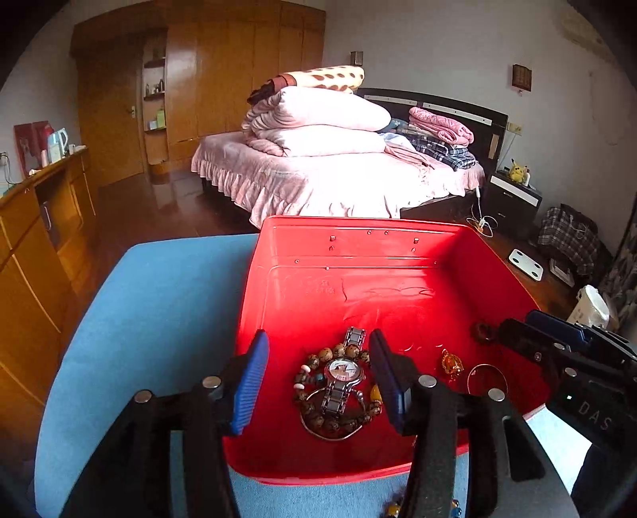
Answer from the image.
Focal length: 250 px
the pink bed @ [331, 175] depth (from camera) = 85.6 centimetres
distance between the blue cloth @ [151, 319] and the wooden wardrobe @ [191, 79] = 329.6 centimetres
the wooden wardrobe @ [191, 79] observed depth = 200.1 centimetres
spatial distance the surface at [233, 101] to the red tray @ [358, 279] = 336.0 centimetres
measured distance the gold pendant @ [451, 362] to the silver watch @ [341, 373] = 10.3 centimetres
